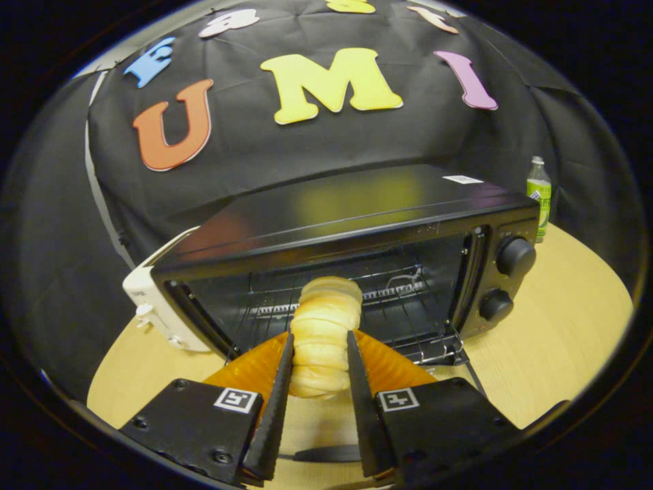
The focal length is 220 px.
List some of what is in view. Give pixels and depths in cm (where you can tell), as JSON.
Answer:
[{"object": "green bottle", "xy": [539, 192]}, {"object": "orange plate", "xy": [391, 368], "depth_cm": 8.7}, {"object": "toaster oven", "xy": [351, 265], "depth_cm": 35.4}, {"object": "wire rack", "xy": [406, 286]}, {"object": "wooden table", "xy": [562, 341]}]

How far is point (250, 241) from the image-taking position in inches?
5.52

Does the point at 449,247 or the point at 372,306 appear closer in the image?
the point at 449,247

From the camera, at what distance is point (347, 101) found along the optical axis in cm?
44.3

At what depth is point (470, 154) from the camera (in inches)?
19.03

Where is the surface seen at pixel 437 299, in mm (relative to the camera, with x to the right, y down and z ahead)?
(125, 69, 222)

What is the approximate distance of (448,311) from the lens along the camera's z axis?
0.189 m

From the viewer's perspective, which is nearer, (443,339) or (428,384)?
(428,384)

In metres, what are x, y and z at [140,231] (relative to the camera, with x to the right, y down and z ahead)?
(-0.619, -0.063, 0.550)

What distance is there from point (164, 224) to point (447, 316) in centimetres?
71.6

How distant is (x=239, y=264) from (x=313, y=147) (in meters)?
0.450

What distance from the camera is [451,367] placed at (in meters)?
0.180

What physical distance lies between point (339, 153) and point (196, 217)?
1.380 ft

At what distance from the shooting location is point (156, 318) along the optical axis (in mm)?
218

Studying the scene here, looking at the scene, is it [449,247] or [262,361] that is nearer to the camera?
[262,361]

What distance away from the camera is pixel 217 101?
0.425 m

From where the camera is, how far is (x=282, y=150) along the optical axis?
0.484 m

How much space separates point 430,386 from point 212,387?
0.084 meters
